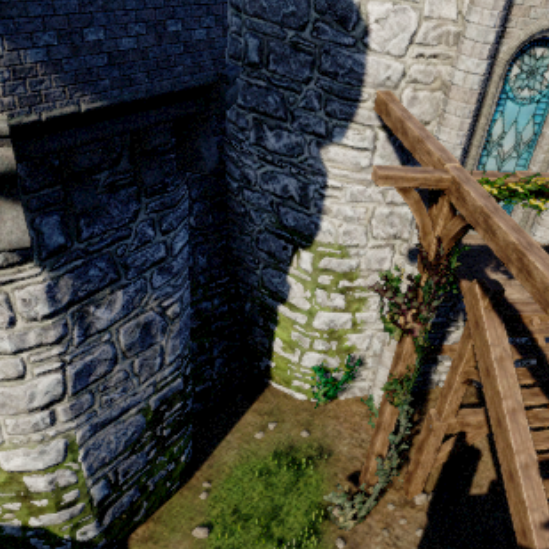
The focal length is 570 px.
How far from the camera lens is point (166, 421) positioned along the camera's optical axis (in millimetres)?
10763

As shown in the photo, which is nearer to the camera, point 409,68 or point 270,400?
point 409,68

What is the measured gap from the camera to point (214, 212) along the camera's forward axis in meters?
13.5

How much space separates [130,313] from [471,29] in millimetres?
7277

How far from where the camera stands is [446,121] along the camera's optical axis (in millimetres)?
10696

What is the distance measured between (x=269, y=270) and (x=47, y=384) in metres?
6.47

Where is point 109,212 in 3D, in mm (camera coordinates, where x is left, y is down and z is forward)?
(2080, -719, 7850)

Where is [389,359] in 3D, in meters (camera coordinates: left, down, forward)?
(-2.87, 2.16, 13.62)

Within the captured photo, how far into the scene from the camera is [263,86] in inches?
465

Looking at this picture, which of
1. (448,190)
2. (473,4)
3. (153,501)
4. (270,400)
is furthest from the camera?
(270,400)

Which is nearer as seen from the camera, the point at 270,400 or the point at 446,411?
the point at 446,411

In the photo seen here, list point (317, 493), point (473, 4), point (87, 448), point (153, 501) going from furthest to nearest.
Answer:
point (317, 493) → point (153, 501) → point (473, 4) → point (87, 448)

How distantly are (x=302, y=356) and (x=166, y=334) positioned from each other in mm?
5089

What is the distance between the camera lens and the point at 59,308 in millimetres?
7722

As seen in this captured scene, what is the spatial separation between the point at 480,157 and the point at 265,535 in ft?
29.7

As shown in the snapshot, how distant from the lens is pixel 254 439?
13550 millimetres

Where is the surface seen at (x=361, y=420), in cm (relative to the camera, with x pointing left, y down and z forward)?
(-227, 384, 1421)

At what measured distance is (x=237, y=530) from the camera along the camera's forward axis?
11.4 meters

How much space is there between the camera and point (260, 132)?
1228 cm

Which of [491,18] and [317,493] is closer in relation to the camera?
[491,18]

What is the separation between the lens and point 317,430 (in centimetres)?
1390

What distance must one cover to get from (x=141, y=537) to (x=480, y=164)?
1034 cm

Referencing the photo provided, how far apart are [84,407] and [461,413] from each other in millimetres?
7158
